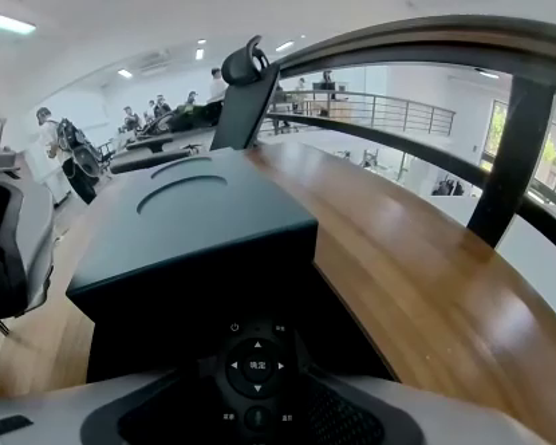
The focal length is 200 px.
Please identify which of the surface at (411, 291) and the surface at (215, 247) is nearest the camera.
Answer:
The surface at (215, 247)
What is the depth value of the surface at (261, 388)?
Answer:
7.7 centimeters
Is the surface at (291, 177) farther from the camera than the surface at (375, 259)? True or false?
Answer:
True
What's the camera's distance to the surface at (178, 229)?
Answer:
11.3 centimeters
need distance the surface at (178, 229) to the surface at (261, 388)
Answer:
9.9 centimeters
How far does the surface at (387, 290) lie from the point of view of this shot?
Answer:
15.1 centimeters
